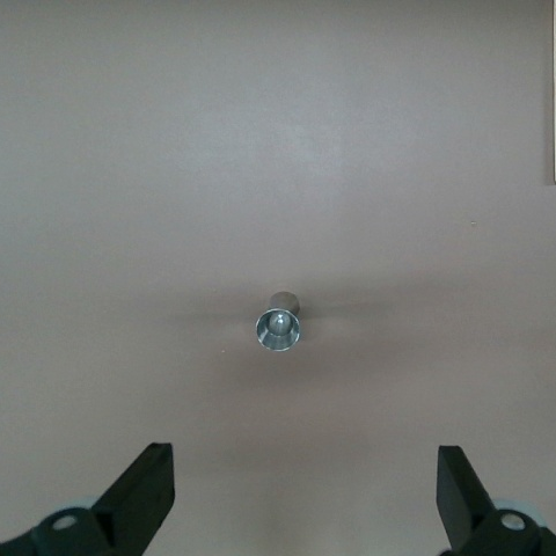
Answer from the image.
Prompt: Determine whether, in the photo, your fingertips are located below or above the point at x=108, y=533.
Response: Above

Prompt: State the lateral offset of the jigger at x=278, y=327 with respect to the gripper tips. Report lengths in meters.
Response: Left by 0.055 meters

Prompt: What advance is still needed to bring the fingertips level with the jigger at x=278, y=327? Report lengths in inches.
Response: 13.4 inches

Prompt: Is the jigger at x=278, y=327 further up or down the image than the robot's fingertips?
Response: Up

